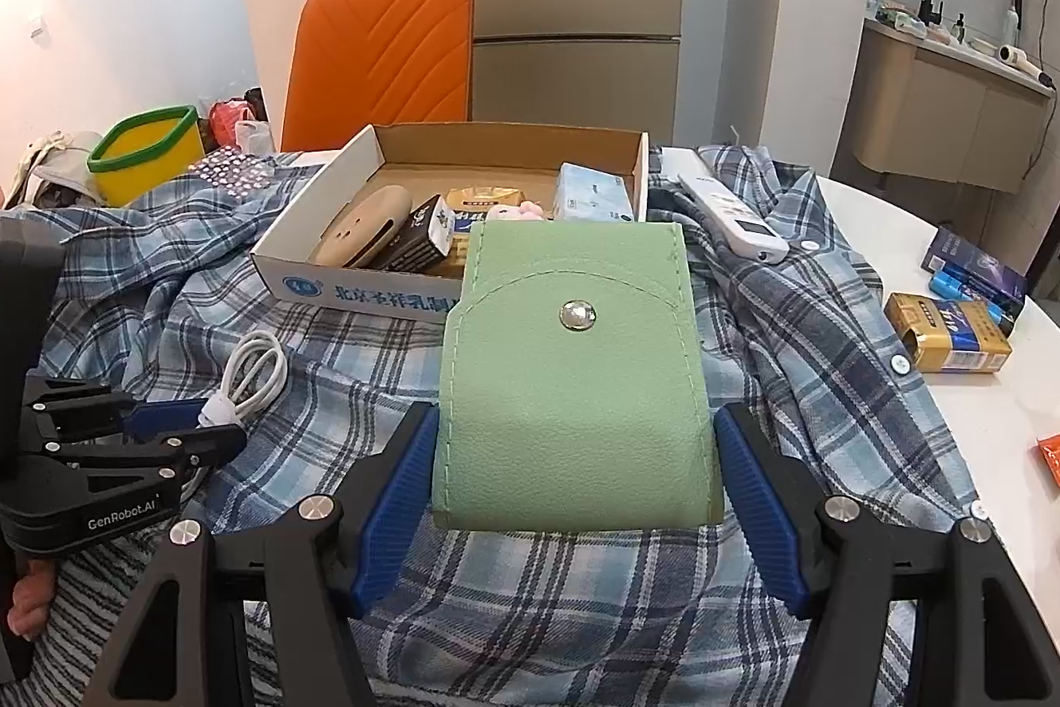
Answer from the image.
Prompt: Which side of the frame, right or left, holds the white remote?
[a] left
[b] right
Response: b

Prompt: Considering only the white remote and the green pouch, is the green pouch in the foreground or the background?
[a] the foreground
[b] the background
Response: a

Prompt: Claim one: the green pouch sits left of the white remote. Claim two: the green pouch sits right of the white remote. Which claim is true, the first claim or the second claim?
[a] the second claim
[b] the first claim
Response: b

